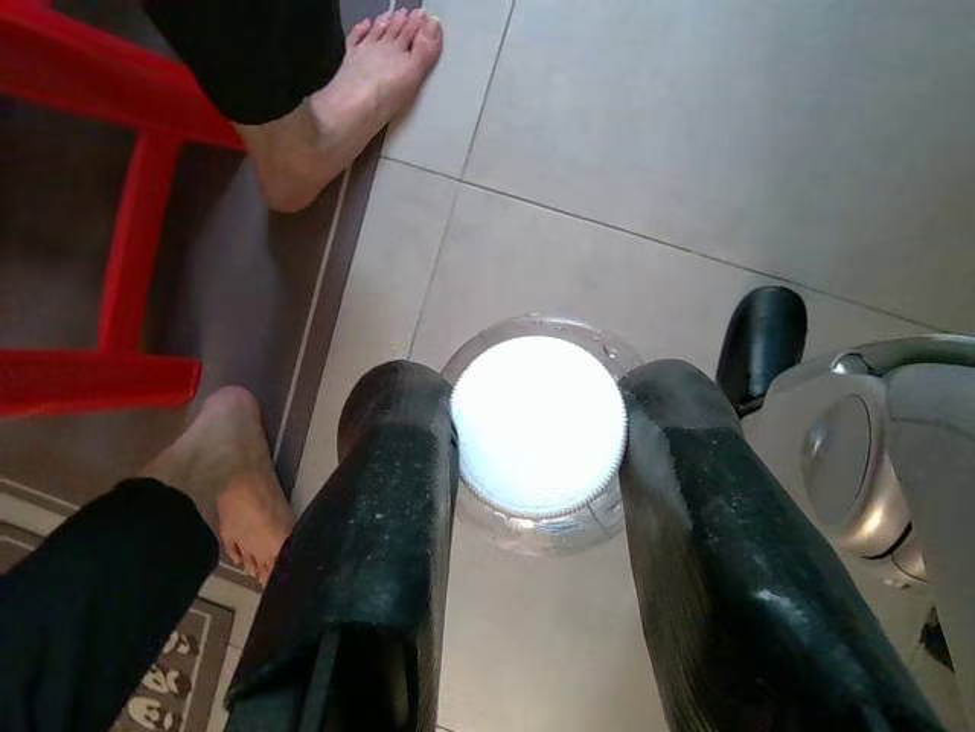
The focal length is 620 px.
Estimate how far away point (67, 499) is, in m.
0.72
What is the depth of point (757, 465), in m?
0.07
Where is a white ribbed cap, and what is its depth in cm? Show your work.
Position in the image: (537, 407)
Endpoints: (527, 338), (554, 514)
Span in pixels = sqrt((554 - 527)^2 + (514 - 338)^2) = 178 px
True span: about 2.8 cm
Depth = focal length * true span / span in pixels = 620 * 2.8 / 178 = 9.8 cm
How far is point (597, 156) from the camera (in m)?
0.61
